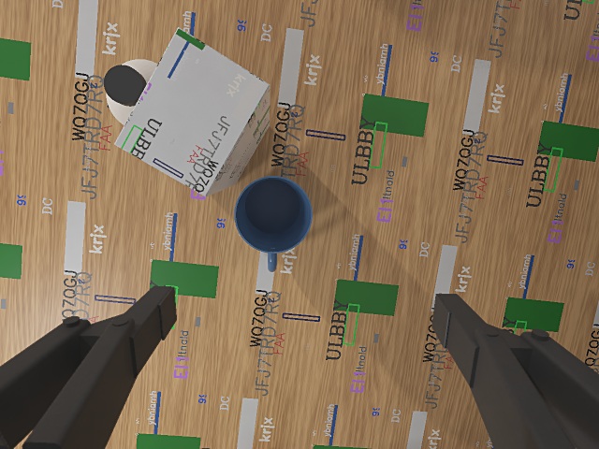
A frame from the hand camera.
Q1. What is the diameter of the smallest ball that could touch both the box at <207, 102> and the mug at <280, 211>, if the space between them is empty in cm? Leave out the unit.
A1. 1.4

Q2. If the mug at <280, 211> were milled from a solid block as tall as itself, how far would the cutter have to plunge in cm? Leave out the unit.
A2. 9.6

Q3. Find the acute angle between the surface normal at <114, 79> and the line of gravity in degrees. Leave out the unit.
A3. 0

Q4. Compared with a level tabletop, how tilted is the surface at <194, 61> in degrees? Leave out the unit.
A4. 0

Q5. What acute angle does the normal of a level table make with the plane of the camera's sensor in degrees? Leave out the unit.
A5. 81

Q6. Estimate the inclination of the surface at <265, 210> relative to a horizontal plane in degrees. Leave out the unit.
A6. 0

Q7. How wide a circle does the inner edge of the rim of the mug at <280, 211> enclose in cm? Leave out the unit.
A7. 7.5

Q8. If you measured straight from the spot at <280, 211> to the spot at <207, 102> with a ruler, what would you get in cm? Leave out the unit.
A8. 25.4

